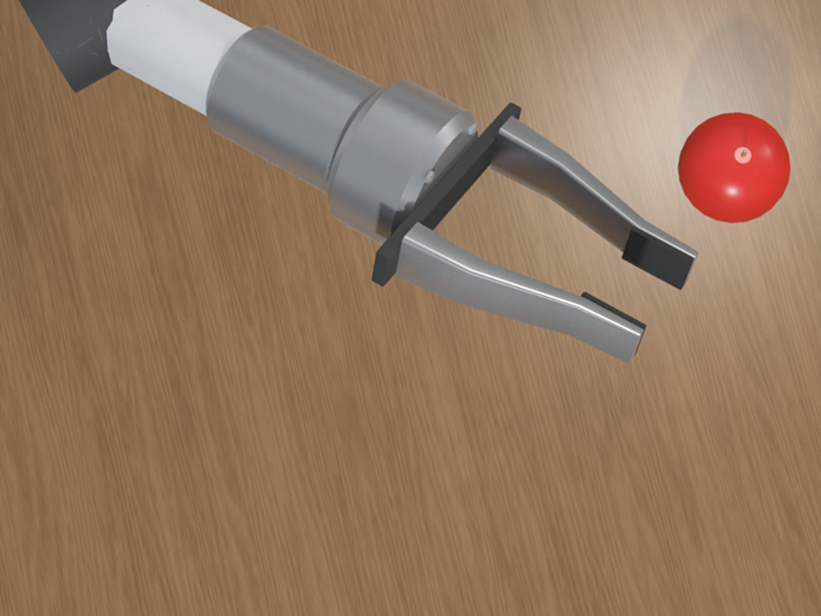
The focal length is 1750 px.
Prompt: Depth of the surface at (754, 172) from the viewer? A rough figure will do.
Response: about 938 mm

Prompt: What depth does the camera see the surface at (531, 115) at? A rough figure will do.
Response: about 1001 mm

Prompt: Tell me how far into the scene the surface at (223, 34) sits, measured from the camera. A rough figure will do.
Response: about 720 mm

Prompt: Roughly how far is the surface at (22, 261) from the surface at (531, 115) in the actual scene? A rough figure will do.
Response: about 301 mm

